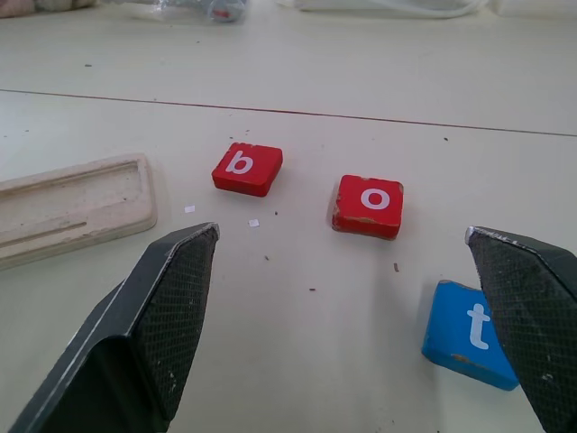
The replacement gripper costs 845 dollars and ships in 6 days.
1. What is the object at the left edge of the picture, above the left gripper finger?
It is a pale, shallow wooden tray with rounded corners.
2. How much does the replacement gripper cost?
The replacement gripper costs 845 dollars.
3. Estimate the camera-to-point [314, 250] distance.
147 mm.
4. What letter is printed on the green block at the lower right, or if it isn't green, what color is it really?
Blue
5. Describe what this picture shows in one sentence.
Two dark gripper fingers reach over a white surface holding two red letter blocks, a blue letter block and a pale wooden tray.
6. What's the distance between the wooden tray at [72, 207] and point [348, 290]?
131 mm.
